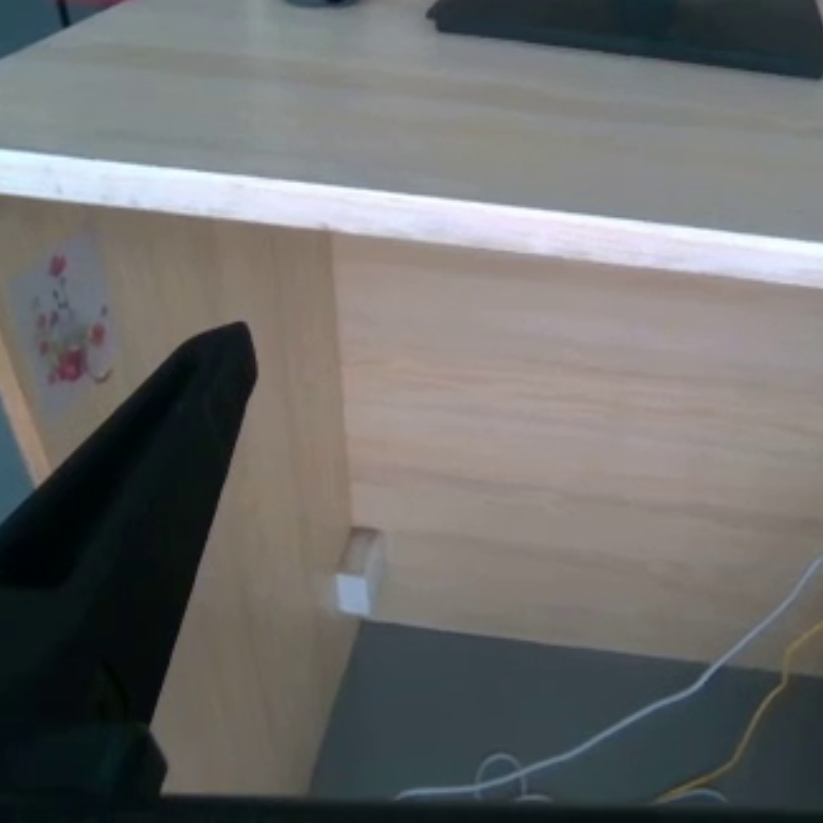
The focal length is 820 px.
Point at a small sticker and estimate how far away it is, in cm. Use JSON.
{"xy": [56, 295], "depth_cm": 43.6}
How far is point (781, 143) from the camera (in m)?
0.353
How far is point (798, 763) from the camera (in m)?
1.058
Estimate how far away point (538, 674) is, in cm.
112.3
